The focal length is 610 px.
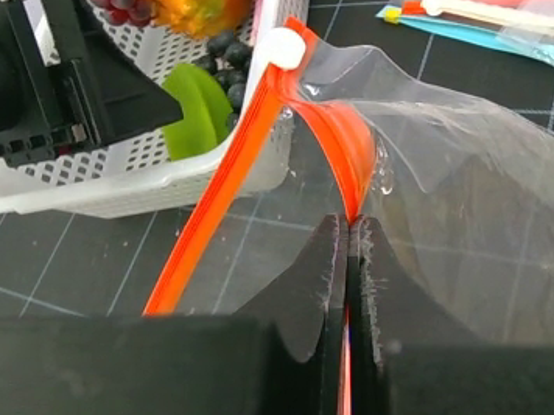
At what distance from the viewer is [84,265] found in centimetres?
56.3

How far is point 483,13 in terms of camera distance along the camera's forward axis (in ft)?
1.431

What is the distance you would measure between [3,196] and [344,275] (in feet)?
1.503

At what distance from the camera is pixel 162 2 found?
53.8cm

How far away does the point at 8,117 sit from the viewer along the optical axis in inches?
12.99

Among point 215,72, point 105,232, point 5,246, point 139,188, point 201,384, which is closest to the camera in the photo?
point 201,384

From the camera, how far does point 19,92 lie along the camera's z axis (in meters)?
0.327

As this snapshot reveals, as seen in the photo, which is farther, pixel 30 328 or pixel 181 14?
pixel 181 14

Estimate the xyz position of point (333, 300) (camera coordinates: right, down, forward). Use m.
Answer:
(0.009, 0.014, 0.094)

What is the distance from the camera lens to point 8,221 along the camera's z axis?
653 mm

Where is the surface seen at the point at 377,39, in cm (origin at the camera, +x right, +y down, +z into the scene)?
(8.4, -14.1, 49.7)

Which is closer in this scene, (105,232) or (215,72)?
(215,72)

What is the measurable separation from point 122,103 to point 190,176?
0.060 meters

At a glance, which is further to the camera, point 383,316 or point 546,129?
point 546,129

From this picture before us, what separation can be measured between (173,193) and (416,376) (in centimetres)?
43.2

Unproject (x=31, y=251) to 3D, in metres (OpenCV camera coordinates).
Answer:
(-0.228, 0.040, 0.611)

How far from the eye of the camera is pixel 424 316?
0.283 ft

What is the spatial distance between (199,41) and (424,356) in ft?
2.001

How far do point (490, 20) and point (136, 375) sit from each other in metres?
0.457

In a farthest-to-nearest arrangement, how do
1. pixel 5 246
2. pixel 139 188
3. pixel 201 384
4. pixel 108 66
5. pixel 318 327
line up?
1. pixel 5 246
2. pixel 139 188
3. pixel 108 66
4. pixel 318 327
5. pixel 201 384

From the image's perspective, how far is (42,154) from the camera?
0.349 meters

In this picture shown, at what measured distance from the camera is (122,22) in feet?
1.755
